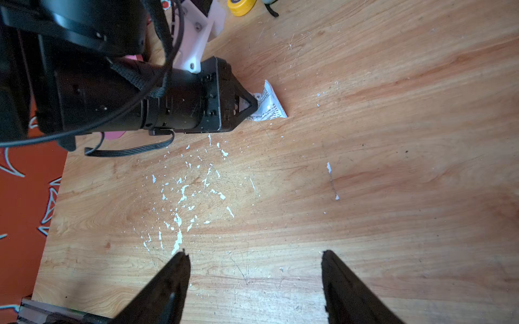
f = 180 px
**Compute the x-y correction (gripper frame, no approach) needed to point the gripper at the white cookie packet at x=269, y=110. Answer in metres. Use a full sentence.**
In the gripper's frame, pointing the fingers straight at the white cookie packet at x=269, y=110 calls for a shift of 0.020 m to the right and 0.026 m up.

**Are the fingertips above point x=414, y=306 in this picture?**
Yes.

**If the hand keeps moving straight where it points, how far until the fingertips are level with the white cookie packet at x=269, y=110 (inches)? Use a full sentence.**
The gripper's remaining advance to be level with the white cookie packet at x=269, y=110 is 8.2 in.

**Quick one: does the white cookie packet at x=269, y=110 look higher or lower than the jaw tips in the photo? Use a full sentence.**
The white cookie packet at x=269, y=110 is higher in the photo.

